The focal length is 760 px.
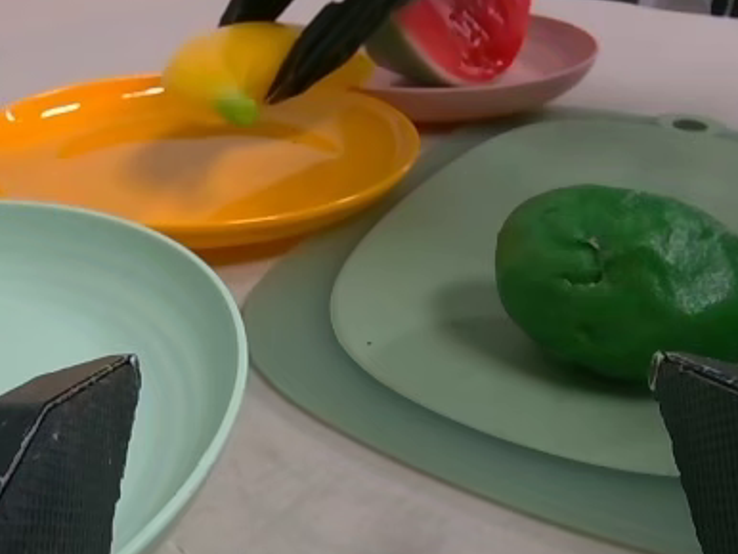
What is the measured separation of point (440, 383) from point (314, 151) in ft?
0.597

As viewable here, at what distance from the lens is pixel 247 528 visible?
163 millimetres

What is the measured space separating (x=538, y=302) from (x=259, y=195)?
150 mm

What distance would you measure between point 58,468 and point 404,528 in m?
0.107

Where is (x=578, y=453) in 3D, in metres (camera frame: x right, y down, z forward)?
(0.051, 0.043, 0.184)

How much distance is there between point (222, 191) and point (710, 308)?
19.9 cm

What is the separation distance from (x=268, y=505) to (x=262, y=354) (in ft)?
0.186

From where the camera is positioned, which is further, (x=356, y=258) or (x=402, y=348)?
(x=356, y=258)

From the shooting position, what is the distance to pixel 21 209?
24.5cm

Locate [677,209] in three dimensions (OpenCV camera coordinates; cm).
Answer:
(7.8, -1.7, 19.6)

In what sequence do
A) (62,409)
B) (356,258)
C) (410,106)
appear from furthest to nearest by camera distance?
(410,106), (356,258), (62,409)

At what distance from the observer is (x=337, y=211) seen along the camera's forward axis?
0.272 m

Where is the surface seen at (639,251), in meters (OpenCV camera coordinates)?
(0.065, -0.006, 0.186)

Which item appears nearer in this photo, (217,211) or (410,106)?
(217,211)

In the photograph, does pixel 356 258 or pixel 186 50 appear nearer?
pixel 356 258

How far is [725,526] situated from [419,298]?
162 millimetres

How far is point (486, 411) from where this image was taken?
19.7 centimetres

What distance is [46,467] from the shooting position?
0.231 feet

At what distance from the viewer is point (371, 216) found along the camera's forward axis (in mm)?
297

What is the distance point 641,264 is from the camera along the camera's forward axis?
18.5 centimetres

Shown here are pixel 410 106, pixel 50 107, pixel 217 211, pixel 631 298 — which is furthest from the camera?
pixel 410 106

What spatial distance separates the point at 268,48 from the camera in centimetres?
32.2

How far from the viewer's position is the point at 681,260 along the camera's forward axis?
185 mm
